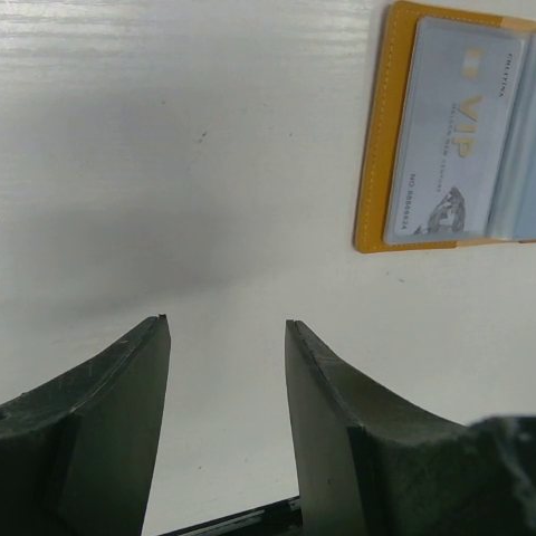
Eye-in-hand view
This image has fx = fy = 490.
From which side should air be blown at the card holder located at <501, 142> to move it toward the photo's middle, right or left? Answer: right
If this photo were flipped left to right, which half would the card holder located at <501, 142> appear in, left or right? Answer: left
